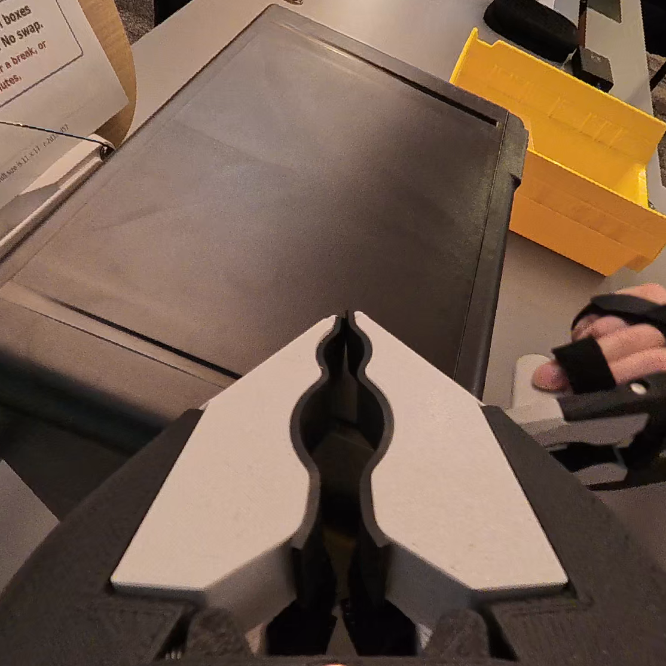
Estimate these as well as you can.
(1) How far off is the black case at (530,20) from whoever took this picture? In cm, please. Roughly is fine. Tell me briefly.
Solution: 95cm, roughly.
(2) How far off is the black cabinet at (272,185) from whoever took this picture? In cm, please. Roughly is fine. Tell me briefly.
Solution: 20cm, roughly.
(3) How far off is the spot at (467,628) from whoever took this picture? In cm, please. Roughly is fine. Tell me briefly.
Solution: 6cm, roughly.
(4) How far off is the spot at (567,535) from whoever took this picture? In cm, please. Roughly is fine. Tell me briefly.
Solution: 7cm, roughly.
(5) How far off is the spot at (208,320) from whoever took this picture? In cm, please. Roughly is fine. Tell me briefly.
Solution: 15cm, roughly.
